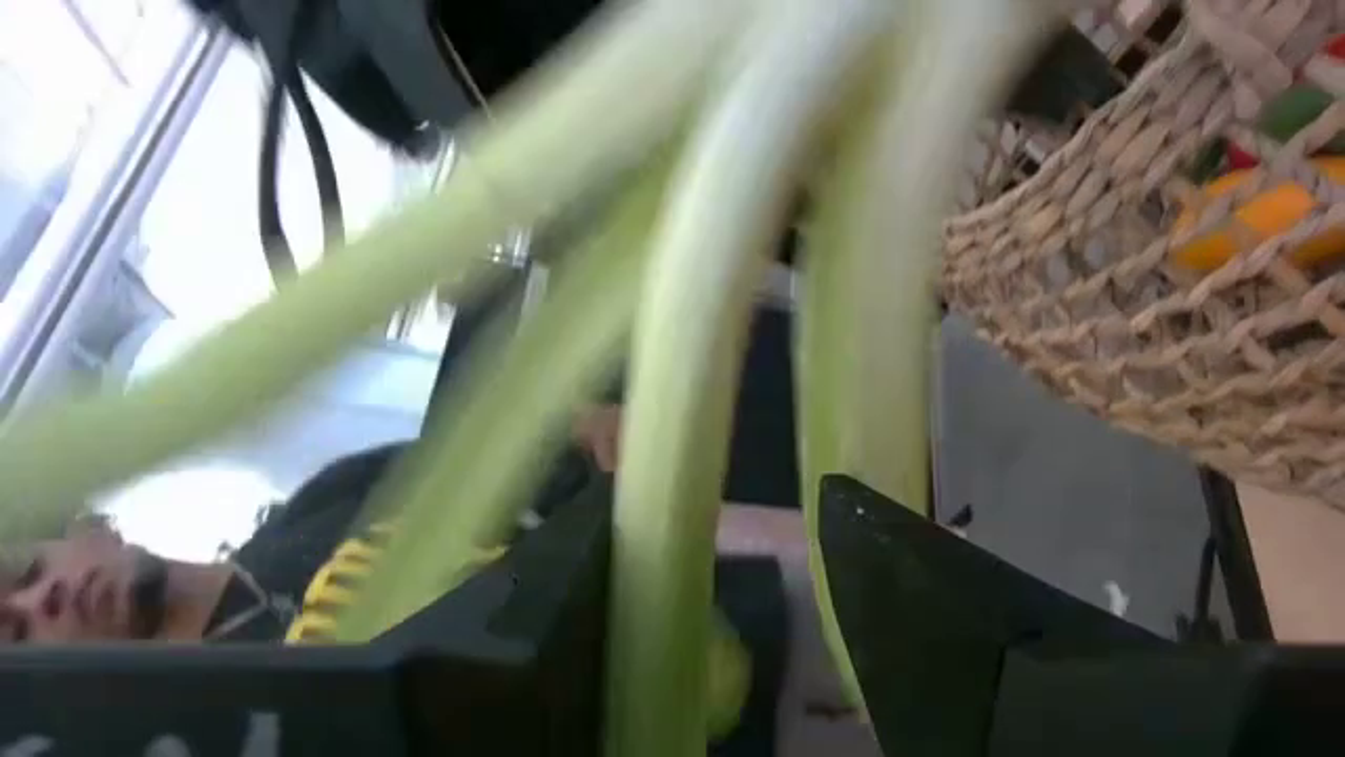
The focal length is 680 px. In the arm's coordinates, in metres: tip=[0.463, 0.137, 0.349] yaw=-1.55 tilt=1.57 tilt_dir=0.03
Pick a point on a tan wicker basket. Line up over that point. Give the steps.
Tan wicker basket: at (1198, 354)
Going straight down, the gripper lands at: (732, 499)
Error right in the image ≈ 0.018 m
Error up in the image ≈ 0.148 m
Image right, in the arm's axes = (cos(yaw), sin(yaw)) = (cos(-1.55), sin(-1.55)) = (0.021, -1.000)
Image up, in the arm's axes = (-sin(yaw), cos(yaw)) = (1.000, 0.021)
Move = error right · image right + error up · image up = 0.018 · (0.021, -1.000) + 0.148 · (1.000, 0.021) = (0.148, -0.015) m
Goal = tip + move = (0.463, 0.137) + (0.148, -0.015) = (0.611, 0.122) m
Distance to move = √(0.148² + (-0.015)²) = 0.149 m
Lined up before moving (within 0.02 m)? 0.149 ≥ 0.02, so no
